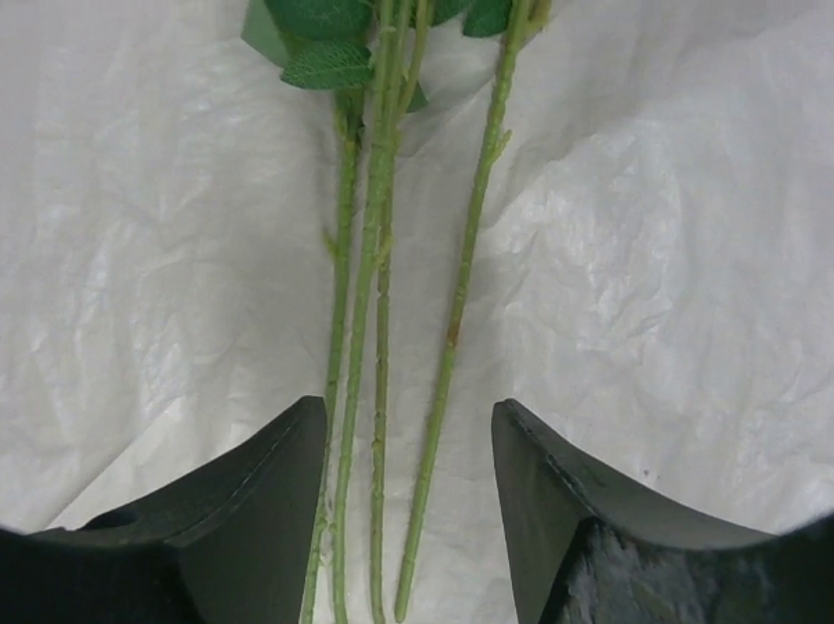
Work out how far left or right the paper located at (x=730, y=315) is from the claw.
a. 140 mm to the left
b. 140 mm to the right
b
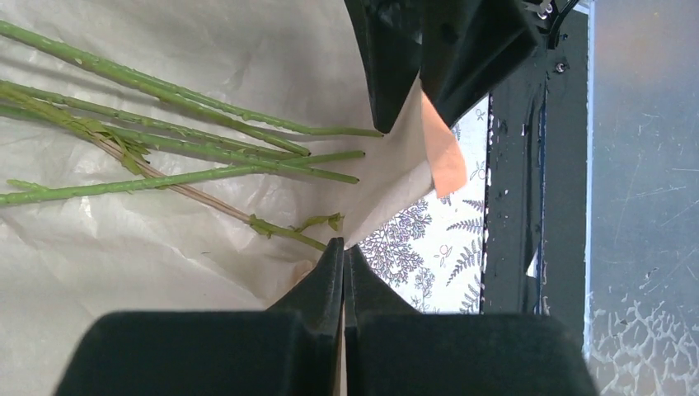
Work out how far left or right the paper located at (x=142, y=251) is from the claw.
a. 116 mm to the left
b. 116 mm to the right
a
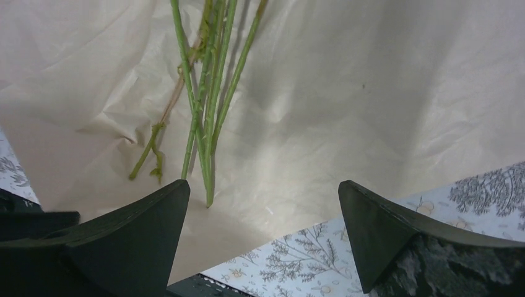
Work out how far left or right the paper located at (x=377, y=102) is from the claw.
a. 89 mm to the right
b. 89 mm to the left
a
